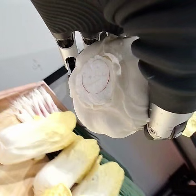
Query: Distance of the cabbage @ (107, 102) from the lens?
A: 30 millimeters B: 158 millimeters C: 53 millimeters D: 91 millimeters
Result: D
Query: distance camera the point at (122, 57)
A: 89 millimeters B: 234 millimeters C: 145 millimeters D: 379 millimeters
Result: A
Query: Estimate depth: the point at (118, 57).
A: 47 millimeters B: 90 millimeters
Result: B
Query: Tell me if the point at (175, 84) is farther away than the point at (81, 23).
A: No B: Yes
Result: A
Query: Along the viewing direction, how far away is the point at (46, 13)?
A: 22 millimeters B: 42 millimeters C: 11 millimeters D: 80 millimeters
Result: D
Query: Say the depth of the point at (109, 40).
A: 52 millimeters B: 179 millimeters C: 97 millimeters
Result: C
